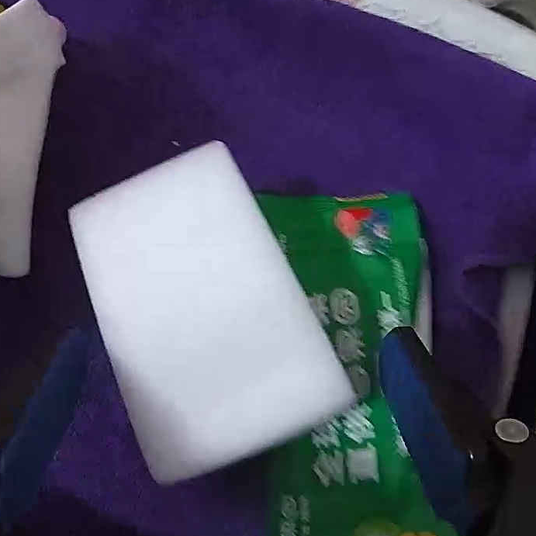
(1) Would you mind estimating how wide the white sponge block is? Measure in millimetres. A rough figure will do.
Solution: 49 millimeters
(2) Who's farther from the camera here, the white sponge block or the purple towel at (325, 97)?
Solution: the purple towel
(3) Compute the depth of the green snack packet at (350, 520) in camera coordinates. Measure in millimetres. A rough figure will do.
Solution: 101 millimeters
